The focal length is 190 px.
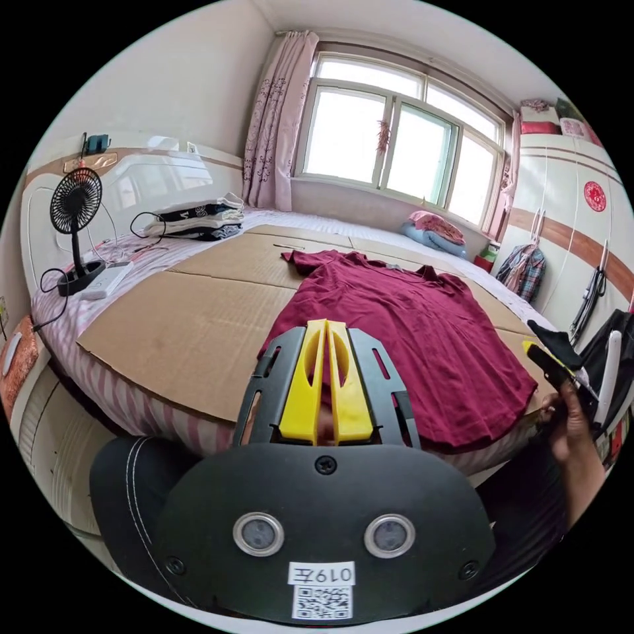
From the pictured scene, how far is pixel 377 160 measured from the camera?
2075mm

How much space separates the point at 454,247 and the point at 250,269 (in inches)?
98.44

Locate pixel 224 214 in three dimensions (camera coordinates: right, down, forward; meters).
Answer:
(-0.482, -0.554, 0.797)

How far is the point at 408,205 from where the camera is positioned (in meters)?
2.19

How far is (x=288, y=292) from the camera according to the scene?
415 millimetres

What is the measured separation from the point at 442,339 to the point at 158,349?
0.51m

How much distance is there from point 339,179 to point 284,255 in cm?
257.8

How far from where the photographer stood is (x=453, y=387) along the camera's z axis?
0.768 ft

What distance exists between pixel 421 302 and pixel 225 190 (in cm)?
228.1

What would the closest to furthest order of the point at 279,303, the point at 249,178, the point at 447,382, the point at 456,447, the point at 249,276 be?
1. the point at 456,447
2. the point at 447,382
3. the point at 279,303
4. the point at 249,276
5. the point at 249,178

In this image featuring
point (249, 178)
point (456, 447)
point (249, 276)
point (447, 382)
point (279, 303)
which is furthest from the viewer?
point (249, 178)

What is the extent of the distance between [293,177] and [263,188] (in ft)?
1.43

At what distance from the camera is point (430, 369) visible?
0.866 ft

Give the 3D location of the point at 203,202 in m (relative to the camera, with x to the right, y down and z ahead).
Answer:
(-0.558, -0.578, 0.690)

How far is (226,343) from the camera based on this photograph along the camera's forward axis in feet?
0.85

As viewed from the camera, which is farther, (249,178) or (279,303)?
(249,178)

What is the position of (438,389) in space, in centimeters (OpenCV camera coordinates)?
(17.9, 10.1, 23.3)

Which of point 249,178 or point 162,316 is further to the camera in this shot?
point 249,178

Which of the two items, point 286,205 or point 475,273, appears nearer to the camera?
point 475,273

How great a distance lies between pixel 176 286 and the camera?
1.204 feet

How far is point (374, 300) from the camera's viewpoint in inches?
16.56

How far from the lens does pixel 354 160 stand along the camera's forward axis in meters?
2.13

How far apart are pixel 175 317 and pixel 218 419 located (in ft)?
0.74
